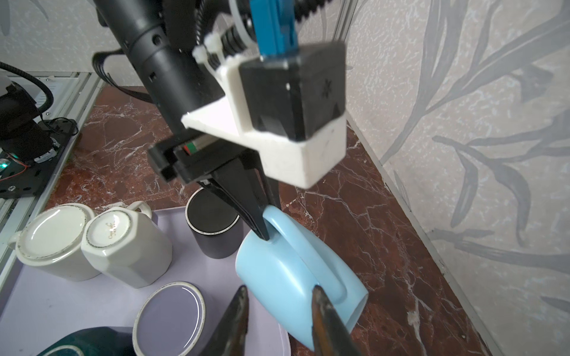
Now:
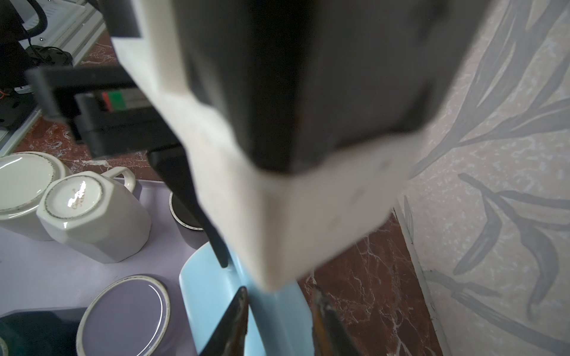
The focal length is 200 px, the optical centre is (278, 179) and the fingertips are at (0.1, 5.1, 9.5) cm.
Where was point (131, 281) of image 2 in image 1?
[168, 287]
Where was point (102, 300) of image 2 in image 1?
[148, 307]
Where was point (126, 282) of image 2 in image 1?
[164, 289]
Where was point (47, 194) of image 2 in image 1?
[87, 231]
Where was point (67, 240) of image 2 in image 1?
[108, 267]
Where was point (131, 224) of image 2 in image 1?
[156, 247]
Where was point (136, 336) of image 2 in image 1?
[180, 330]
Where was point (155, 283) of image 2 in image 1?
[188, 285]
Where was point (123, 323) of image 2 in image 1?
[168, 322]
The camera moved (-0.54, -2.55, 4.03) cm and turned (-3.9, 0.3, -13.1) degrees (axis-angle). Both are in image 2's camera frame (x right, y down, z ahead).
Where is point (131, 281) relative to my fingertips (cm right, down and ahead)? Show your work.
Same point in image 1: (168, 287)
Lens distortion: small
With the camera's turn undone = (168, 287) rotated by (3.9, -0.3, 13.1) degrees = (150, 244)
Shift in y = 244 - 281 = -37 px
Pixels from centre = 244 - 179 = 65 px
Depth = (focal length * move down - pixels from centre * move ahead) / shift = (200 * (-2.55) - 65 * 4.03) / (-37) = (-510 - 261.95) / (-37) = -771.95 / (-37) = 20.9 cm
Right of the camera: about -15.3 cm
Down from the camera: about 9.9 cm
Offset = (right, down, depth) - fingertips = (-15.3, 9.9, 20.9) - (0.1, 5.1, 9.5) = (-15.4, 4.8, 11.4) cm
Is that point where the fingertips would close? no
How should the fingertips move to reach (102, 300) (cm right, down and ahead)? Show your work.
Same point in image 1: (148, 307)
Lens distortion: small
With the camera's turn undone = (148, 307) rotated by (3.9, -0.3, 13.1) degrees = (128, 258)
Shift in y = 258 - 300 = -42 px
Pixels from centre = 258 - 179 = 79 px
Depth = (focal length * move down - pixels from centre * move ahead) / shift = (200 * (-2.55) - 79 * 4.03) / (-42) = (-510 - 318.37) / (-42) = -828.37 / (-42) = 19.7 cm
Right of the camera: about -17.4 cm
Down from the camera: about 11.2 cm
Offset = (right, down, depth) - fingertips = (-17.4, 11.2, 19.7) - (0.1, 5.1, 9.5) = (-17.5, 6.1, 10.2) cm
Is that point where the fingertips would close? no
